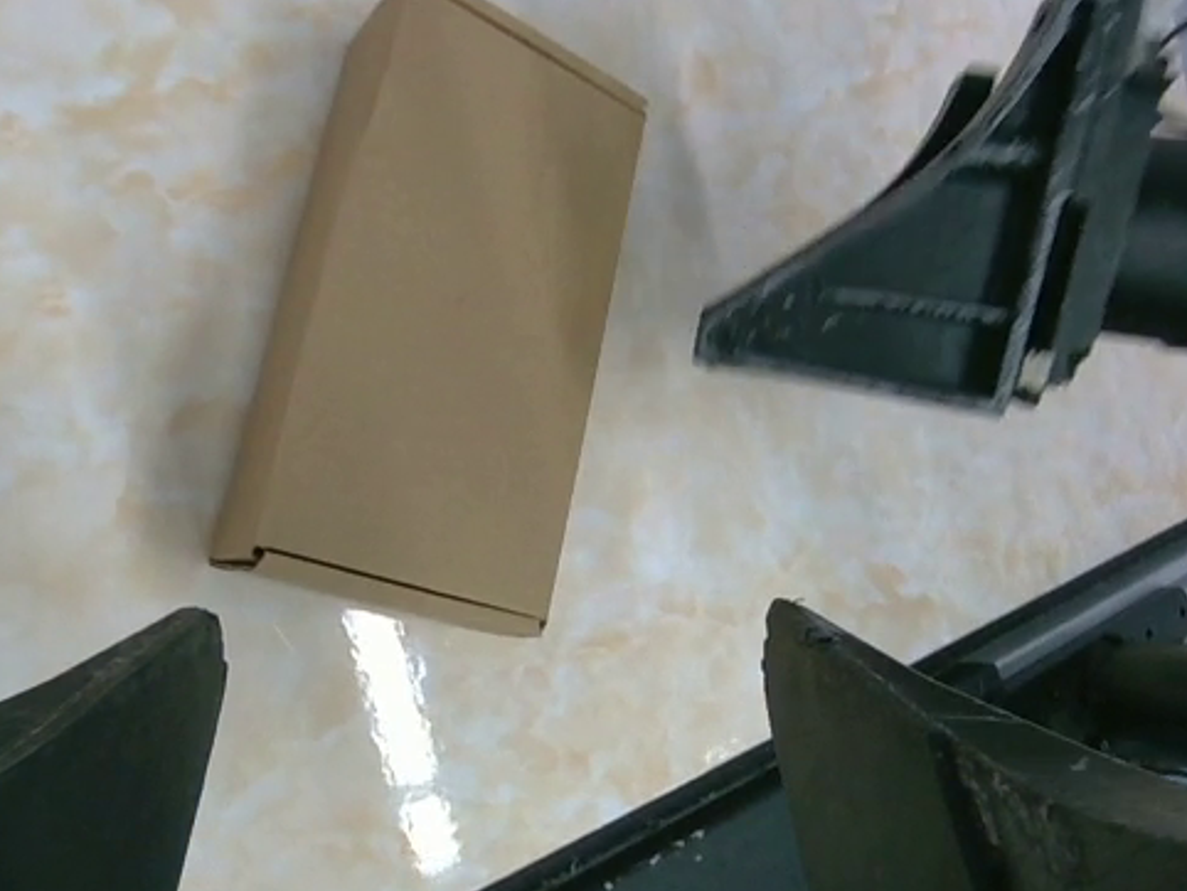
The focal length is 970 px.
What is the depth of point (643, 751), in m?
0.369
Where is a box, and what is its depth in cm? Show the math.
Location: (407, 466)
Endpoints: (372, 603), (526, 25)
Apparent span = sqrt((526 - 372)^2 + (603 - 25)^2) = 598 px
Actual span: about 18.2 cm
Distance = focal length * actual span / apparent span = 970 * 18.2 / 598 = 29.5 cm
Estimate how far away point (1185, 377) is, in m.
0.596
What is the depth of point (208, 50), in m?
0.299
